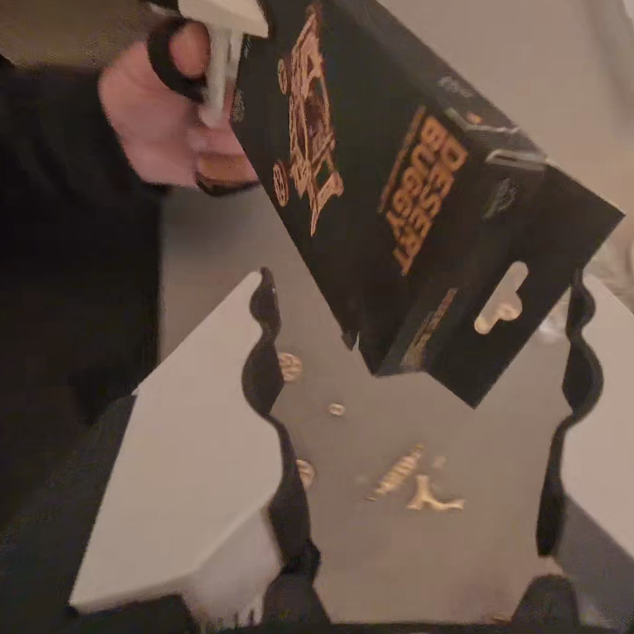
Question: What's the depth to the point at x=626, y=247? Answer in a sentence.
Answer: The range from the camera to the point at x=626, y=247 is 37.7 cm.

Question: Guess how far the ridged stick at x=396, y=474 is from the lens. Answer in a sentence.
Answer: The ridged stick at x=396, y=474 appears at a camera distance of 37.8 cm.

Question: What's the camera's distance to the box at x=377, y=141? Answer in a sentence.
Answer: By my estimate, the box at x=377, y=141 is 16.1 cm from the camera.

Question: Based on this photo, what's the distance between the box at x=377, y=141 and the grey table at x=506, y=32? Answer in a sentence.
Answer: The distance of the box at x=377, y=141 from the grey table at x=506, y=32 is about 37.2 cm.

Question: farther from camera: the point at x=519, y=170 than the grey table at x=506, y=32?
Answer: no

